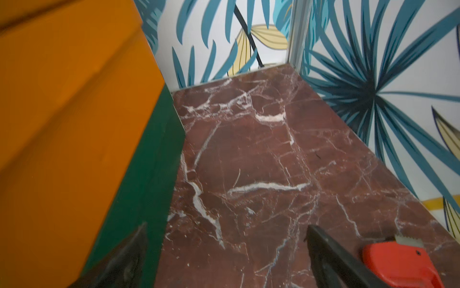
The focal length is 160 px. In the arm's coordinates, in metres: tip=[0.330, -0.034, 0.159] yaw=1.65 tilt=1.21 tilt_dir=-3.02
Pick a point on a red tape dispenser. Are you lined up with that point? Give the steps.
Red tape dispenser: at (398, 261)
Going straight down, the gripper lands at: (241, 270)
Error right in the picture ≈ 0.167 m
Error up in the picture ≈ 0.003 m
Picture right, in the arm's axes = (cos(yaw), sin(yaw)) = (cos(1.65), sin(1.65)) = (-0.079, 0.997)
Picture up, in the arm's axes = (-sin(yaw), cos(yaw)) = (-0.997, -0.079)
Move = error right * picture right + error up * picture up = 0.167 * (-0.079, 0.997) + 0.003 * (-0.997, -0.079) = (-0.016, 0.166) m
Goal = tip + move = (0.330, -0.034) + (-0.016, 0.166) = (0.314, 0.132) m
Length of the move = sqrt((-0.016)^2 + 0.166^2) = 0.167 m
Lined up (within 0.02 m)? 0.167 >= 0.02, so no
